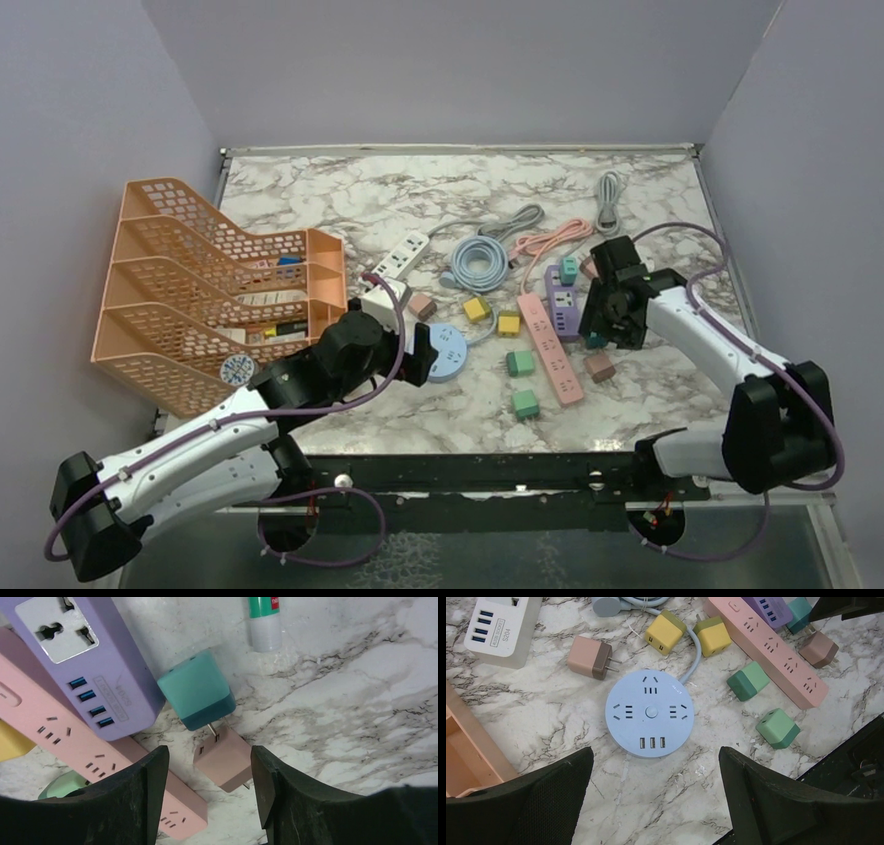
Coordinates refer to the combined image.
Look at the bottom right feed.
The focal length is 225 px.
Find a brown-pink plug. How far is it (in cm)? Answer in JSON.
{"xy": [590, 658], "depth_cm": 26.4}
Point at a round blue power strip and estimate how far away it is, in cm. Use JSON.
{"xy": [650, 713], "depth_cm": 26.6}
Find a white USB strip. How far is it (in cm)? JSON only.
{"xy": [502, 628], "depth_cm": 24.5}
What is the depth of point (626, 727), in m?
0.258
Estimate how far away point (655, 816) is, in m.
0.277
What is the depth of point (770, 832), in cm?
8.0
